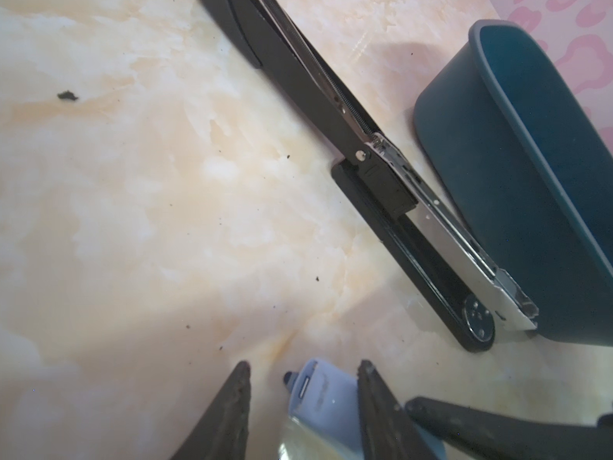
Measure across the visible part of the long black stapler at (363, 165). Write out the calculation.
Actual size ≈ 3.9 cm
Edges: (339, 186), (390, 142)
Apparent size = √((390 - 339)² + (186 - 142)²) = 67 px
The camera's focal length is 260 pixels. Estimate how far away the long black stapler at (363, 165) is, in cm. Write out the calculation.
Depth = focal length × actual size / apparent size = 260 × 3.9 / 67 = 15.1 cm
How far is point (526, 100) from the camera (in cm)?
26.8
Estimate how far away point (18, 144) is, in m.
0.10
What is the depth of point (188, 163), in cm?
12.6
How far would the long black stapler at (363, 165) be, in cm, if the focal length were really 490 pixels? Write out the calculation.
Depth = focal length × actual size / apparent size = 490 × 3.9 / 67 = 28.5 cm
